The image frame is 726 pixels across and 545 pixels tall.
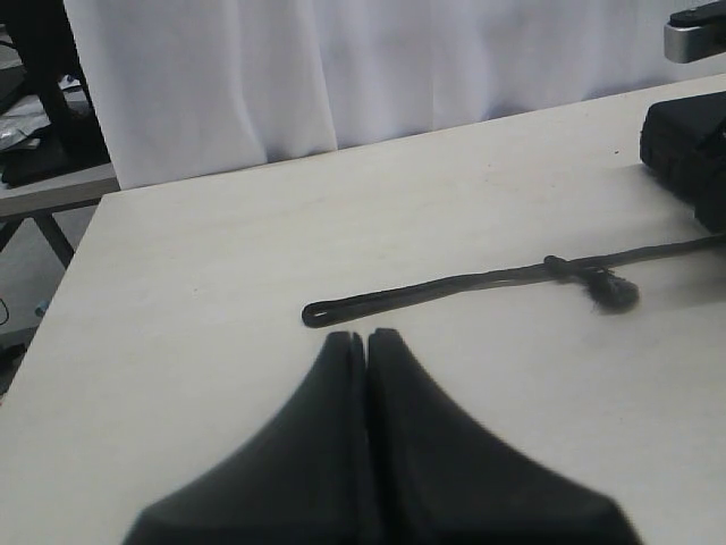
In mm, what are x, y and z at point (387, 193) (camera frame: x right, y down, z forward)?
(27, -54, 562)

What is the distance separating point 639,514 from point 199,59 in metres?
0.540

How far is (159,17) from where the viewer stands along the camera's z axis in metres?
0.554

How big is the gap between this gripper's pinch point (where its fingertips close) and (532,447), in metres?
0.223

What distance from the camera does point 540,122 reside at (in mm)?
655

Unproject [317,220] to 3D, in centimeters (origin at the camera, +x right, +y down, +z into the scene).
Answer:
(-4.2, -2.5, 53.7)

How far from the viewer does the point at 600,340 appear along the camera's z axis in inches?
14.35

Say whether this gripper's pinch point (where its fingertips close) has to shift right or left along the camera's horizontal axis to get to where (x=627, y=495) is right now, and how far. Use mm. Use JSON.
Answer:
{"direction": "right", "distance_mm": 130}

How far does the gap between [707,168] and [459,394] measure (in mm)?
260

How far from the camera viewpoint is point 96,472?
1.088ft

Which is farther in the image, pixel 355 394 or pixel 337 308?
pixel 337 308

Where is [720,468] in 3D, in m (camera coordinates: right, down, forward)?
(0.182, 0.111, 0.284)

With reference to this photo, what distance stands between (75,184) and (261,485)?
28.17 inches

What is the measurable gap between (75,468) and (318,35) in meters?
0.452

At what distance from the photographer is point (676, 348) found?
0.351 metres

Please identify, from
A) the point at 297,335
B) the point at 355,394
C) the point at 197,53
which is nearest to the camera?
the point at 355,394

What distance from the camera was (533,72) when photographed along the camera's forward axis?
2.174ft

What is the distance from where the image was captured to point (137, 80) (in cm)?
58.4

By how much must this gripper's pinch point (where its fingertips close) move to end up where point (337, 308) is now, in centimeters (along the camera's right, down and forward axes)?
(-1.9, 1.4, 30.2)

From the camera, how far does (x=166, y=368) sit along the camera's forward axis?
0.396 meters

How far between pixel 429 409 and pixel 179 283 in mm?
432

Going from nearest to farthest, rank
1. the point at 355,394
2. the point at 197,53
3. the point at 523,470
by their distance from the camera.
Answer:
1. the point at 523,470
2. the point at 355,394
3. the point at 197,53

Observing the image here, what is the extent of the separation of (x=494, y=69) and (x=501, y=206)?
8.63 inches

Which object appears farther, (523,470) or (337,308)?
(337,308)

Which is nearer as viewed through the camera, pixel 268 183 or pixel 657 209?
pixel 657 209

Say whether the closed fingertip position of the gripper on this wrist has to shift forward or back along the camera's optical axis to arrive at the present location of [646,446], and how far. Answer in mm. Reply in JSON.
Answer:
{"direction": "forward", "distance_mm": 180}

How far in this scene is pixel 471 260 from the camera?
452 millimetres
